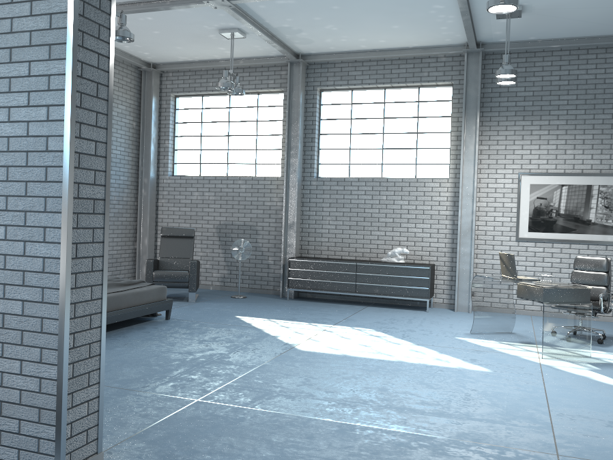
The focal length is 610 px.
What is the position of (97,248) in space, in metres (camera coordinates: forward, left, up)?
(3.02, 1.05, -0.09)

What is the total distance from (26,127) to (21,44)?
403 mm

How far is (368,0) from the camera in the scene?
739 centimetres

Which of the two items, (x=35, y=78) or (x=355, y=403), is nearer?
(x=35, y=78)

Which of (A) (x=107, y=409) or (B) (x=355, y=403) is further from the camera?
(B) (x=355, y=403)

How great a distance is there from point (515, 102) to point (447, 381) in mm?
5463

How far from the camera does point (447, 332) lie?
24.1 feet

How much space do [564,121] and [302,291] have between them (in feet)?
15.8

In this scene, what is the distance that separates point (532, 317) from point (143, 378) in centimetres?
608

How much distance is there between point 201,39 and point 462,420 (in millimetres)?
7143

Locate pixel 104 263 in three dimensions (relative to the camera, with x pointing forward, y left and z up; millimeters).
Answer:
(3072, 1030, -169)

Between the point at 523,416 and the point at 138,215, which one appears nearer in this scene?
the point at 523,416

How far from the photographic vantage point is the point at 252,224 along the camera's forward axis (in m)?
10.5

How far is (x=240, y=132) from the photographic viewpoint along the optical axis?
1073 centimetres

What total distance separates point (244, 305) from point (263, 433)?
532 cm

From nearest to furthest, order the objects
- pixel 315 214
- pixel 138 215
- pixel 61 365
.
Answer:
pixel 61 365 < pixel 315 214 < pixel 138 215

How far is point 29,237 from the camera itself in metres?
2.88

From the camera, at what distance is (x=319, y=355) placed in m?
5.82

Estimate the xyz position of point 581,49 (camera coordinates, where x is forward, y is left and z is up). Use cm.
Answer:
(878, -395, 260)

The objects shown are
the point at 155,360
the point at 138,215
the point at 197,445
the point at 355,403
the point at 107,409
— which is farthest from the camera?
the point at 138,215

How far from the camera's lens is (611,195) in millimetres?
8647

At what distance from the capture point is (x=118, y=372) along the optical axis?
16.1ft

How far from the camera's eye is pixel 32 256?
287 centimetres
